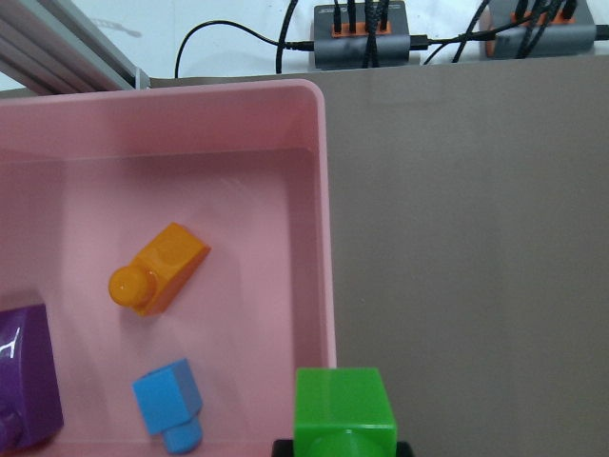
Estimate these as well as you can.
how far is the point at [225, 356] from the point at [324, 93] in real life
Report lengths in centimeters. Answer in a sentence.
They're about 21.9 cm apart.
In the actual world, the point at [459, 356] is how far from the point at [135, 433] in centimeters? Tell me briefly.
approx 25.0 cm
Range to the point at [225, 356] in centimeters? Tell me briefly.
Estimated at 33.4 cm.
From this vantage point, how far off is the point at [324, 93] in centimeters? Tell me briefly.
35.2 cm from the camera.
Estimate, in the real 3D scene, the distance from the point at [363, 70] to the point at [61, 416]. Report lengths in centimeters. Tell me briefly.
Just about 35.8 cm.
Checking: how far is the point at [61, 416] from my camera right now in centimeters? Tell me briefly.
33.7 cm.
